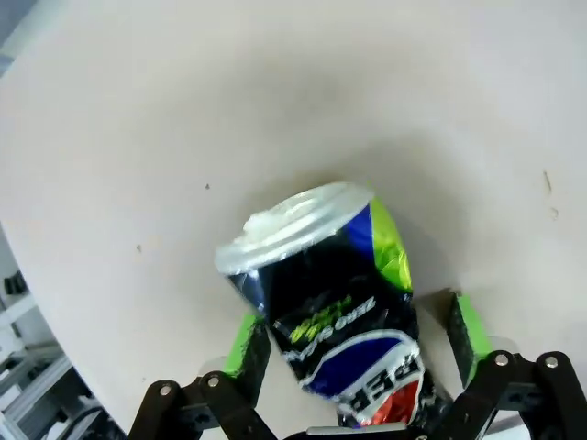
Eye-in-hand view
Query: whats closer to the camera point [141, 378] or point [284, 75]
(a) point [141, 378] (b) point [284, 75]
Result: (b) point [284, 75]
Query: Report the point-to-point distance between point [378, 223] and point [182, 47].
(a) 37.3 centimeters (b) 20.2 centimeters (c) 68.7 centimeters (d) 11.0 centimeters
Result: (d) 11.0 centimeters
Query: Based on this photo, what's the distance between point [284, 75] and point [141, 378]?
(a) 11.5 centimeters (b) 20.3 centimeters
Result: (b) 20.3 centimeters
